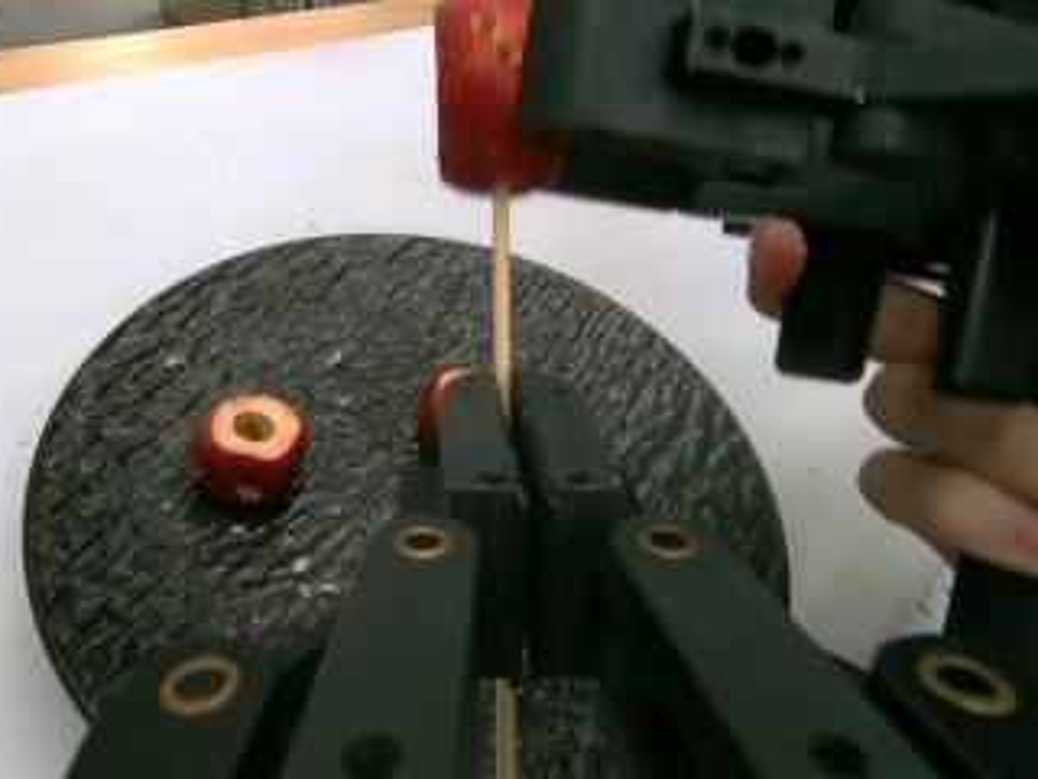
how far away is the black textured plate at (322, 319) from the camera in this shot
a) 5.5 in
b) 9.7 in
b)

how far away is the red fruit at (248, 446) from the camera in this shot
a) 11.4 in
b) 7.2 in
b)

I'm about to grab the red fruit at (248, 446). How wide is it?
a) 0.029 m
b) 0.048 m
a)

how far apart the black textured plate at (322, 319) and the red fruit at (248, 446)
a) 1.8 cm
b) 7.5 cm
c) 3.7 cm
b)

